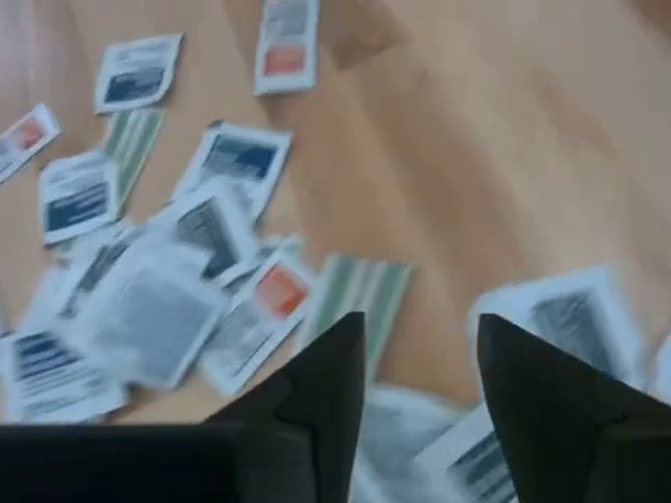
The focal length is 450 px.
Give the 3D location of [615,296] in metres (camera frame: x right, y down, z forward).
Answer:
(0.103, 0.017, 0.157)

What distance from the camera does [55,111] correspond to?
0.922ft

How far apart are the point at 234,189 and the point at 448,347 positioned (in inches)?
4.81

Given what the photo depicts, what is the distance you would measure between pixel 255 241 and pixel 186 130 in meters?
0.081

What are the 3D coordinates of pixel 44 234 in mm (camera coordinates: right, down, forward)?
(-151, -9, 251)

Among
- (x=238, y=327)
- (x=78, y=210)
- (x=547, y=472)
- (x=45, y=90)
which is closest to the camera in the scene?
(x=547, y=472)

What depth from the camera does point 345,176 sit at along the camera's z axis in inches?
8.21

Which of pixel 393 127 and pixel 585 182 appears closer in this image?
pixel 585 182

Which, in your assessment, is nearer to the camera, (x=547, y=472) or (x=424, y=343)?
(x=547, y=472)

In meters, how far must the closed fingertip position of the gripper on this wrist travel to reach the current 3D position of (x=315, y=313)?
0.089

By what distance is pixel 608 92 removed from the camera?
0.182 m

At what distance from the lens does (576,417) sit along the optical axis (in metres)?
0.060

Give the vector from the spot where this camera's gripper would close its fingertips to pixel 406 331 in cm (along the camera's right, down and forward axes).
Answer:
(0.7, 1.3, 7.0)

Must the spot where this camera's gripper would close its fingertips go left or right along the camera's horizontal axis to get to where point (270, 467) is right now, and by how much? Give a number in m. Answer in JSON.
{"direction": "left", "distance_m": 0.028}

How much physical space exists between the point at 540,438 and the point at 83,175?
0.259 metres

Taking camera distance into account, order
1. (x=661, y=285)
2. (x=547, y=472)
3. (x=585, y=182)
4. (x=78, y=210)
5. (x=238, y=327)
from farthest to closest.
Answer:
(x=78, y=210), (x=238, y=327), (x=585, y=182), (x=661, y=285), (x=547, y=472)

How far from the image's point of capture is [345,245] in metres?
0.197

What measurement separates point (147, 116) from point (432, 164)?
0.160m

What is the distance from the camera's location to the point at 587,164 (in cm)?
17.6

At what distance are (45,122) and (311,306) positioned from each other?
0.206 meters

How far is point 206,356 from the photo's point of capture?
19.4cm

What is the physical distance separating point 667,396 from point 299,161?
0.176m

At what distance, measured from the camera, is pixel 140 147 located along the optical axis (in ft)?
0.825

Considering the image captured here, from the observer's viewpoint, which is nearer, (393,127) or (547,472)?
(547,472)

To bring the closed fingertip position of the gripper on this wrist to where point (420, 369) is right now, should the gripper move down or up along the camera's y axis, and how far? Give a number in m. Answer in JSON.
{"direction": "down", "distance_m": 0.026}

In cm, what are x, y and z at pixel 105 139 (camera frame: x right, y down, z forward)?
(-12.5, -6.2, 26.1)

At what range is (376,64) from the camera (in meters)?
0.223
